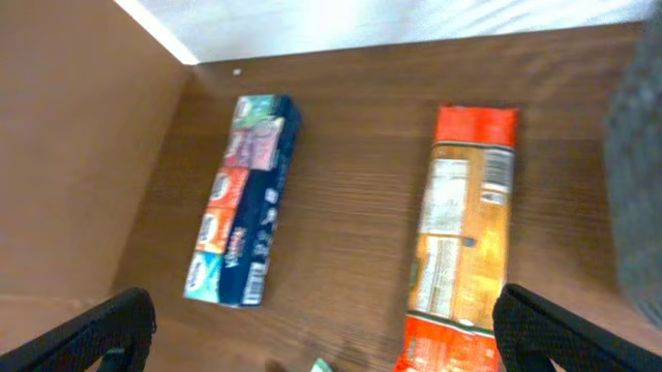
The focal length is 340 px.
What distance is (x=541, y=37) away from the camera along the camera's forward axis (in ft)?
1.34

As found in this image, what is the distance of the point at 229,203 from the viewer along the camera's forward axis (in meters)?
0.40

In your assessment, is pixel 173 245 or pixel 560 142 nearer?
pixel 560 142

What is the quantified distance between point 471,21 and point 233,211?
37.6 cm

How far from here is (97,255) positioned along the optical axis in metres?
0.47

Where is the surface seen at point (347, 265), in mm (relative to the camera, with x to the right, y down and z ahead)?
(18, 90, 389)

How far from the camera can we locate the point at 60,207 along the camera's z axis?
43.1 centimetres

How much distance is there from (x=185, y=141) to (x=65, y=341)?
534 mm

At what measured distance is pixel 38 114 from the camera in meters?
0.41

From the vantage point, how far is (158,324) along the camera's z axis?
17.49 inches

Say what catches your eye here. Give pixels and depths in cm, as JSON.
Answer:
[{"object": "orange packet", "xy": [476, 248], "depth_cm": 31.5}, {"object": "multicoloured box", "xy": [245, 202], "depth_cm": 39.0}, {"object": "white wall", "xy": [415, 21], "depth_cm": 43.6}]

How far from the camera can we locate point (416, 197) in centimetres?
39.0

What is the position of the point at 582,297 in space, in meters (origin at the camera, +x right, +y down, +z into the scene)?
(0.231, 0.101, 0.304)

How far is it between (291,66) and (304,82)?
4.5 cm

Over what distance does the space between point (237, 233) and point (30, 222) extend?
25.9 centimetres

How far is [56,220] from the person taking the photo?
42.7cm

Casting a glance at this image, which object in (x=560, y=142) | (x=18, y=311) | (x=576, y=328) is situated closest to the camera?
(x=576, y=328)

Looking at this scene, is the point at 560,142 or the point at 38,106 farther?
the point at 38,106
